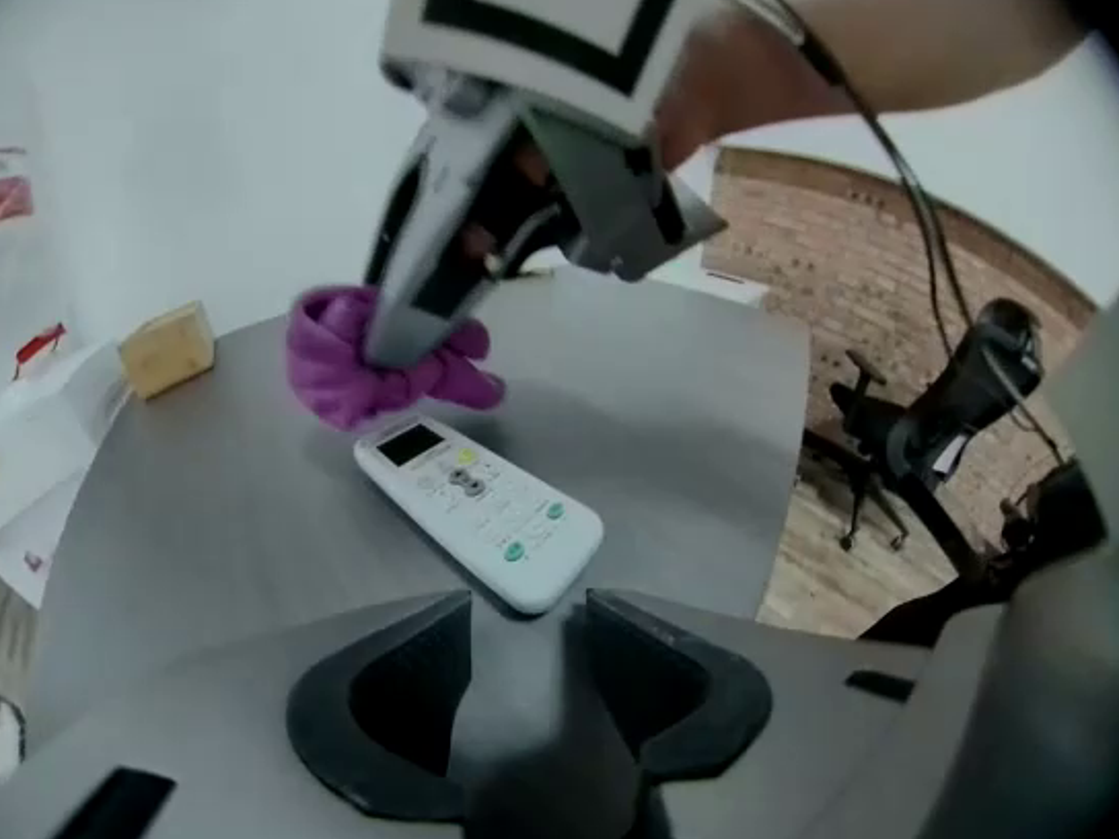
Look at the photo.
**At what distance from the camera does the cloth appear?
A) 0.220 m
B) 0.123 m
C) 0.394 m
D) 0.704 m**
B

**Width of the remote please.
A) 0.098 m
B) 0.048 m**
B

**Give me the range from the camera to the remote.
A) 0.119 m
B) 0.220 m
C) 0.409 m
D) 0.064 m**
A

